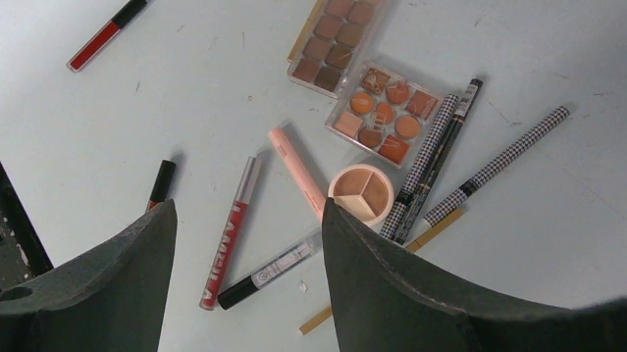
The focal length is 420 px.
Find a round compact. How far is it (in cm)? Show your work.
Pixel: (362, 192)
Edges: (339, 173), (390, 209)
Apparent size = sqrt((390 - 339)^2 + (209 - 173)^2) = 62 px
True size ≈ 4.7 cm
Distance from the camera = focal length * true size / apparent size = 420 * 4.7 / 62 = 31.8 cm
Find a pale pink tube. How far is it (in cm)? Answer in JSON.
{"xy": [313, 193], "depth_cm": 33.9}
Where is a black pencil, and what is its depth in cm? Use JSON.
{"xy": [448, 138], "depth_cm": 32.3}
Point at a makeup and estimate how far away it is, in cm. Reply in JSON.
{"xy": [136, 4], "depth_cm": 41.9}
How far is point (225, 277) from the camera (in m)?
0.36
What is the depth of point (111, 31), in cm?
42.5
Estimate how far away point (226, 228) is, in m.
0.35
